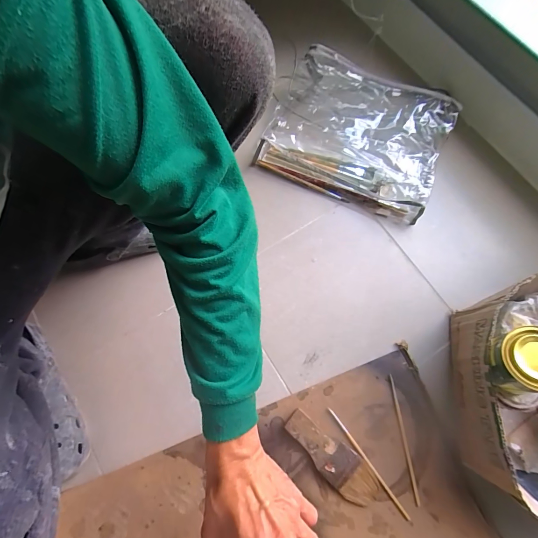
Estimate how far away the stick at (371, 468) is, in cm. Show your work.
Edge pixels: (329, 407), (409, 521)
Physical span ≈ 20.2 cm
Span in the image = √((409 − 329)² + (521 − 407)²) = 139 px
Focal length ≈ 320 px
Depth = focal length × physical span / span in the image = 320 × 20.2 / 139 = 46.5 cm
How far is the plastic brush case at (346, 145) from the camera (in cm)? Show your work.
Edge pixels: (276, 96), (437, 162)
Physical span ≈ 33.1 cm
Span in the image = √((437 − 276)² + (162 − 96)²) = 174 px
Depth = focal length × physical span / span in the image = 320 × 33.1 / 174 = 60.9 cm
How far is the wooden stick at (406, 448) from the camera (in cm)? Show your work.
Edge pixels: (390, 374), (418, 506)
Physical span ≈ 20.2 cm
Span in the image = √((418 − 390)² + (506 − 374)²) = 135 px
Depth = focal length × physical span / span in the image = 320 × 20.2 / 135 = 47.9 cm
